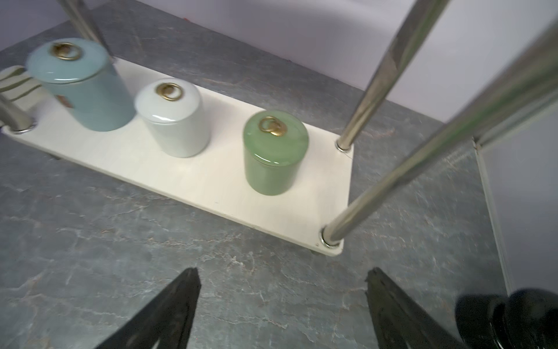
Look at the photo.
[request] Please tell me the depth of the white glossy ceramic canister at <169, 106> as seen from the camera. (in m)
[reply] 0.231 meters
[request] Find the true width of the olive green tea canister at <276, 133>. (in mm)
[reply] 71 millimeters
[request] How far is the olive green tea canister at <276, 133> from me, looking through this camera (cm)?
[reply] 22.3 centimeters
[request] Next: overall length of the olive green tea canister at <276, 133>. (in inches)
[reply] 4.2 inches
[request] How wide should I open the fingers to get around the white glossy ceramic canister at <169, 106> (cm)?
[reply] 7.4 centimeters
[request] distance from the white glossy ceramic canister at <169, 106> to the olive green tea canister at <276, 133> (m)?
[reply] 0.131 meters
